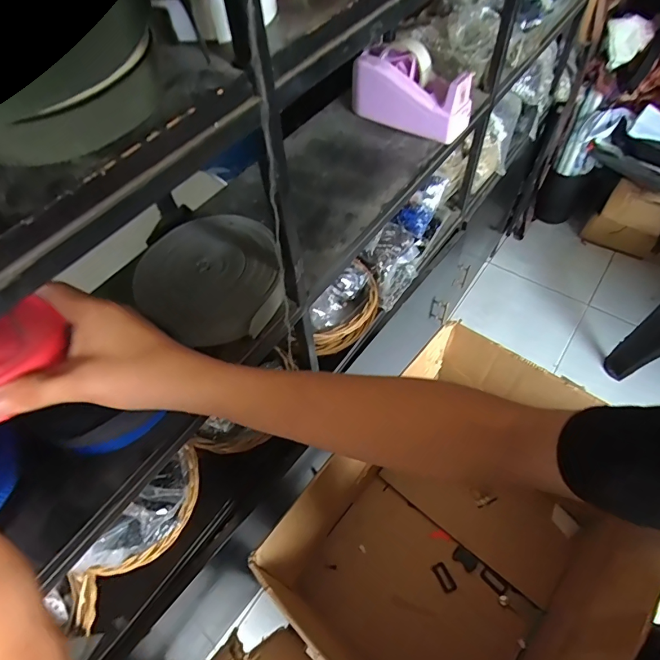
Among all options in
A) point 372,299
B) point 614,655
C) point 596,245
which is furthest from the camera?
point 596,245

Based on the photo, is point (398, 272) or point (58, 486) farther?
point (398, 272)

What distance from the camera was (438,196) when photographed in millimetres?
863

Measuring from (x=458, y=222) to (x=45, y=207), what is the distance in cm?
94.4

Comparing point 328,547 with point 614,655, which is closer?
point 614,655

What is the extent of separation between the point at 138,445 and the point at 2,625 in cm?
23.2

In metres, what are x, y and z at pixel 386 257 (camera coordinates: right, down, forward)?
(0.100, -0.129, 0.762)

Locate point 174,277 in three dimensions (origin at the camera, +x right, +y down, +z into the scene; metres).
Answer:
(-0.185, -0.062, 0.510)

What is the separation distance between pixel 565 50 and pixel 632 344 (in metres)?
0.90

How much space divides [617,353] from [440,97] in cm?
115.5

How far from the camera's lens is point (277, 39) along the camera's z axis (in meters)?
0.34

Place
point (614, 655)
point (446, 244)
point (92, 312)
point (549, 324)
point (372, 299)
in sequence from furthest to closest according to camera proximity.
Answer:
point (549, 324)
point (446, 244)
point (372, 299)
point (614, 655)
point (92, 312)

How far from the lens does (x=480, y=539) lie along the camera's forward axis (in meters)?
0.77

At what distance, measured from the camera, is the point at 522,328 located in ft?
5.54

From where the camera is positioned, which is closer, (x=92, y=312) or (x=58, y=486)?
(x=92, y=312)

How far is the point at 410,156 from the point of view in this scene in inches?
26.80

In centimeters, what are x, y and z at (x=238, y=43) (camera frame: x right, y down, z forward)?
(-6.4, -20.1, 29.9)

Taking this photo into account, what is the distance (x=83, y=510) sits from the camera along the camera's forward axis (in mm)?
406

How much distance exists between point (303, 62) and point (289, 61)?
0.01 meters

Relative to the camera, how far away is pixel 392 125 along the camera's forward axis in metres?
0.73

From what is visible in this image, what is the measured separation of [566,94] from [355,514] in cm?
131.5

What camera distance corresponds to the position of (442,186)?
0.86 meters

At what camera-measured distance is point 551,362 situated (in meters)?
1.56
